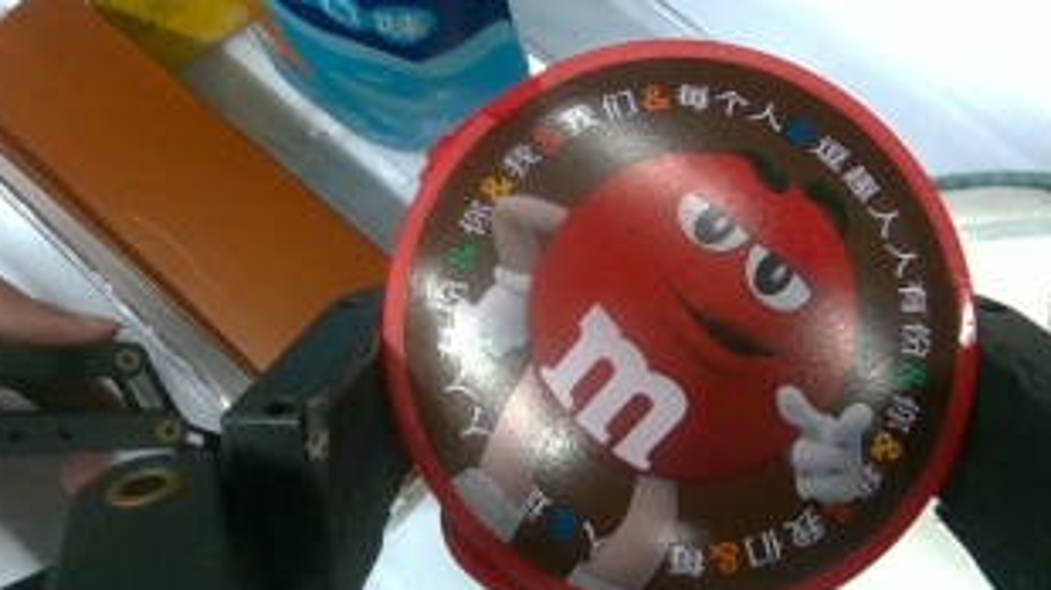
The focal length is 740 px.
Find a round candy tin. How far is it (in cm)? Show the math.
Position in the image: (683, 330)
Edge pixels: (384, 333), (971, 333)
Size in pixels = 971 - 384 = 587 px
Physical size ≈ 6.5 cm
Distance = focal length * physical size / size in pixels = 740 * 6.5 / 587 = 8.2 cm
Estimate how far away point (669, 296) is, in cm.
8.3
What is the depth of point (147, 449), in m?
0.205
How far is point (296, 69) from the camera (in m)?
0.238
